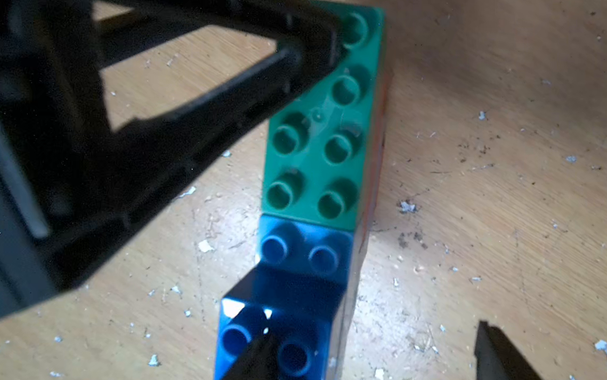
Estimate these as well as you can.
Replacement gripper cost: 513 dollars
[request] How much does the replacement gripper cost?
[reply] The replacement gripper costs 513 dollars.
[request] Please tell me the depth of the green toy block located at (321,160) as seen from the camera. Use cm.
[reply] about 11.0 cm
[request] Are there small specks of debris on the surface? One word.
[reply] Yes
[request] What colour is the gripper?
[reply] Black
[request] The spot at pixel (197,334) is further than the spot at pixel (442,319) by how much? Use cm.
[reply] about 4.7 cm
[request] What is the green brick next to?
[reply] The green brick is next to a blue toy brick piece.
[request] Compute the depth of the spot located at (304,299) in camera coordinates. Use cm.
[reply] about 10.6 cm
